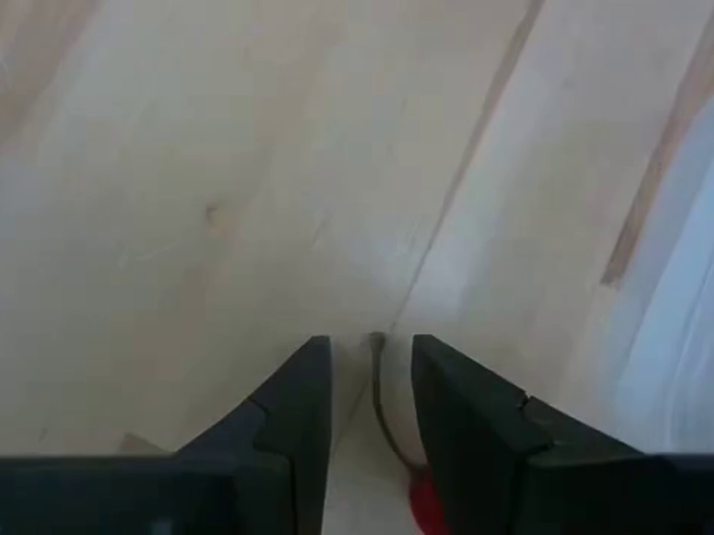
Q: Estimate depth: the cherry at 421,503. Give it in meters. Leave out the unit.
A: 0.110
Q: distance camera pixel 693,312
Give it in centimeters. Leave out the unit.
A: 13.0
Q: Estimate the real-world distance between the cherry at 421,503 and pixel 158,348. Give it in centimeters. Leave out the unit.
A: 6.9
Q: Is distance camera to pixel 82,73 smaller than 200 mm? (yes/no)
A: yes
